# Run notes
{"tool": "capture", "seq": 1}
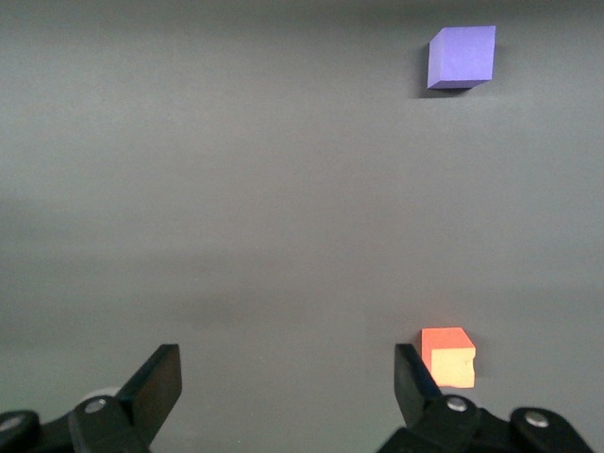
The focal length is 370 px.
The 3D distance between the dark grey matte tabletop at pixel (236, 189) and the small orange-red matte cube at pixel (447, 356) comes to 39 cm.
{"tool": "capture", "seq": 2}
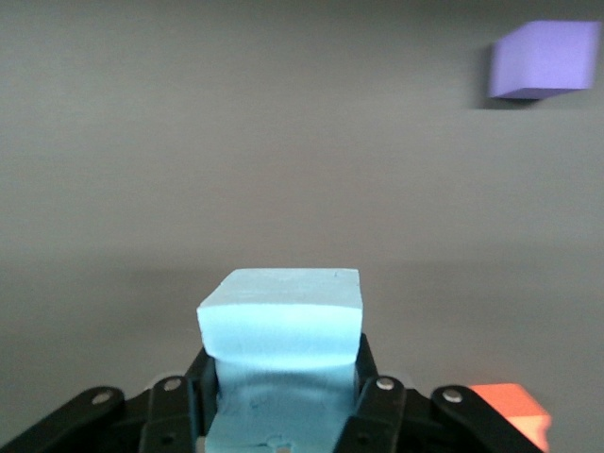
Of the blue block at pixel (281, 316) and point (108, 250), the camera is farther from point (108, 250).
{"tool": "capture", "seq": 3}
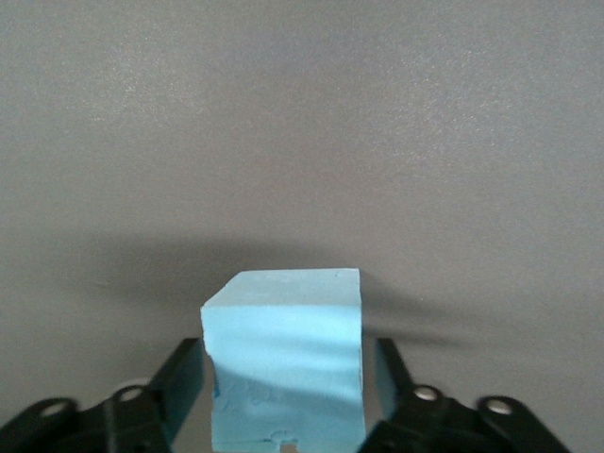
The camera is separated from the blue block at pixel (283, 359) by 13 cm.
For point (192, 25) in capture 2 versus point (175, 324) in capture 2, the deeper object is point (175, 324) in capture 2.
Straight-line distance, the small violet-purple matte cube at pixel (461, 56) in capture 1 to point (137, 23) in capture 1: 43 cm.
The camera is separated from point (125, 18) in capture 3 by 19 cm.
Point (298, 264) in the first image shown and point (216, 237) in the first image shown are 13 cm apart.
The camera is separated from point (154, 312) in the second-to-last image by 44 cm.
